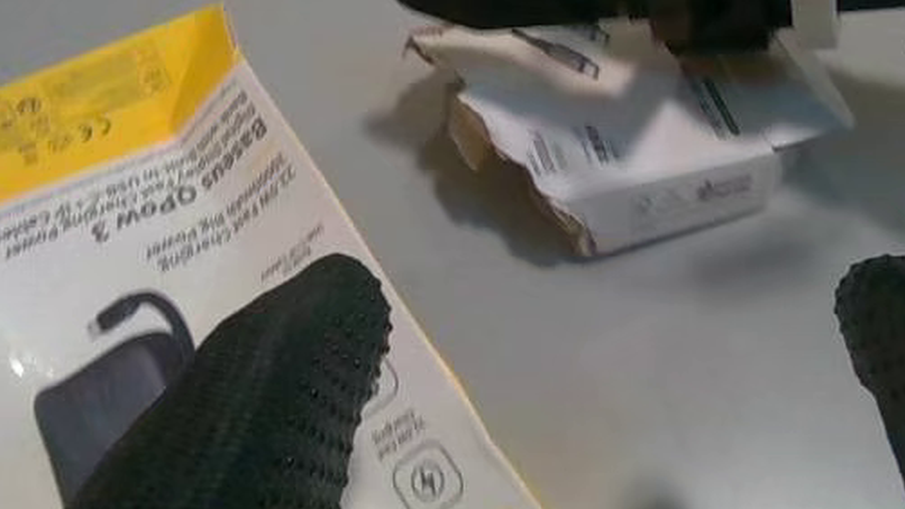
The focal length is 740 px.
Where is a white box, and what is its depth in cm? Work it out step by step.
Location: (667, 156)
Edges: (454, 143), (809, 139)
Size in pixels = sqrt((809 - 454)^2 + (143 - 139)^2) = 355 px
Physical size ≈ 10.5 cm
Distance = focal length * physical size / size in pixels = 740 * 10.5 / 355 = 21.9 cm
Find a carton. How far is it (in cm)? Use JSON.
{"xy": [145, 175], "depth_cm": 18.4}
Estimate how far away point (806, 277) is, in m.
0.200
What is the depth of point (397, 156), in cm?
23.3
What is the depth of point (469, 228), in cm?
21.6
